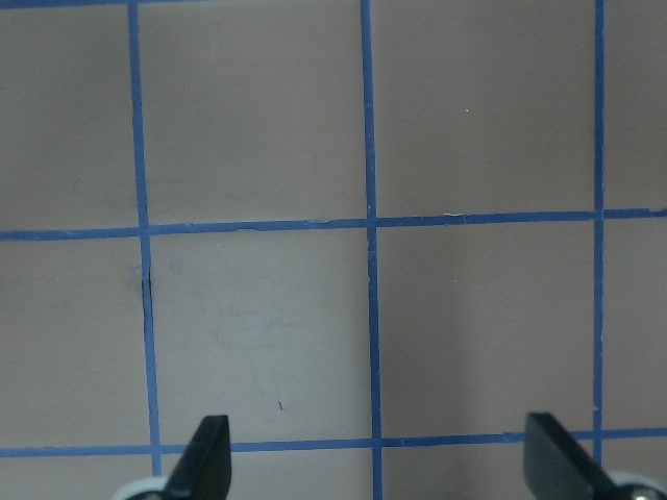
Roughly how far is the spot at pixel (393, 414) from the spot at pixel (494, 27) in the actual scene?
423 mm

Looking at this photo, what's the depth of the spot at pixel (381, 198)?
511 mm

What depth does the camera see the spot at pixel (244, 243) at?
512 mm

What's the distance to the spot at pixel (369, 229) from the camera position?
512 mm

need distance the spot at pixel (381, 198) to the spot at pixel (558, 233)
192 mm

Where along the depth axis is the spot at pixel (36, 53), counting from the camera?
500 mm

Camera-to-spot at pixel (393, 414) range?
522 mm

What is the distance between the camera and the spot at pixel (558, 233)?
514 mm

